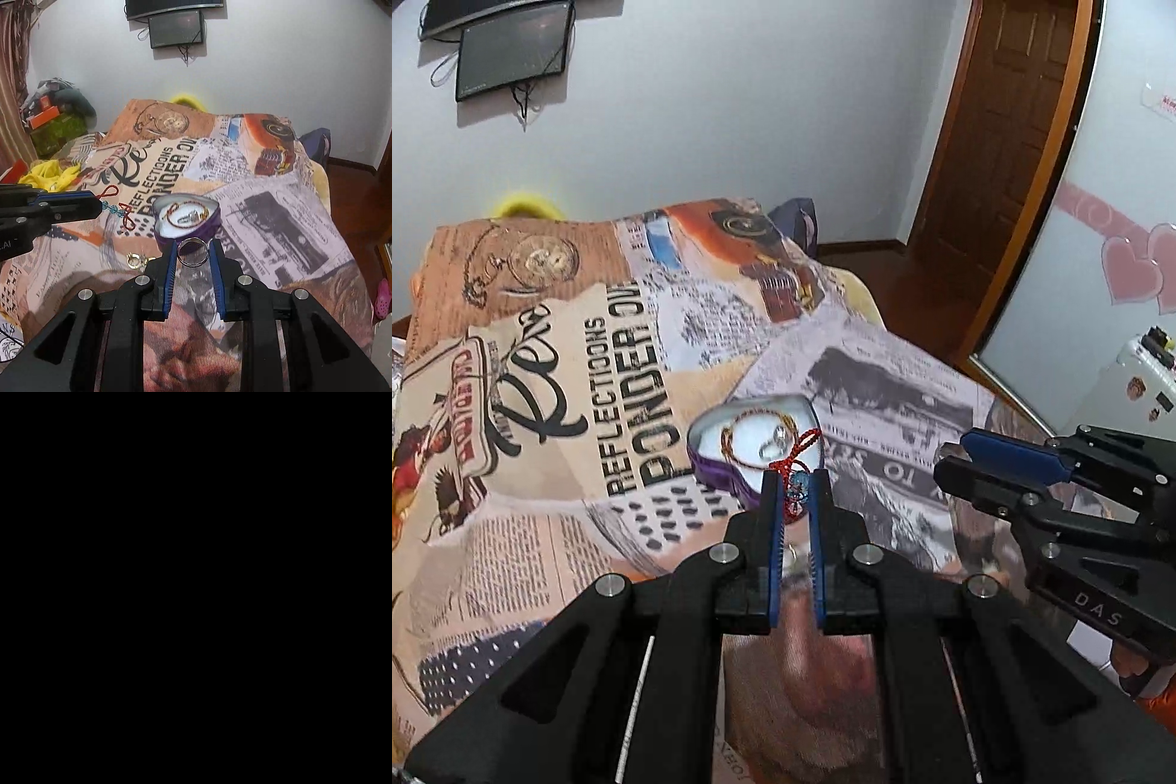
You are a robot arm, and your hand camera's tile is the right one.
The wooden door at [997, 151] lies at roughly one hundred thirty-five centimetres from the camera.
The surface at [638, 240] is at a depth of sixty-eight centimetres.
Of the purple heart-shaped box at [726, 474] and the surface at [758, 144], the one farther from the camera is the surface at [758, 144].
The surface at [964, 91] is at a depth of one hundred thirty-three centimetres.
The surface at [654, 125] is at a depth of one hundred five centimetres.
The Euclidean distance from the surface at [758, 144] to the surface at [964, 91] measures one hundred twenty-three centimetres.
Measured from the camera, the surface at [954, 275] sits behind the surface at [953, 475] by one hundred seventy-four centimetres.
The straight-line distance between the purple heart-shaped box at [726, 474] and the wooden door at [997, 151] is two hundred two centimetres.
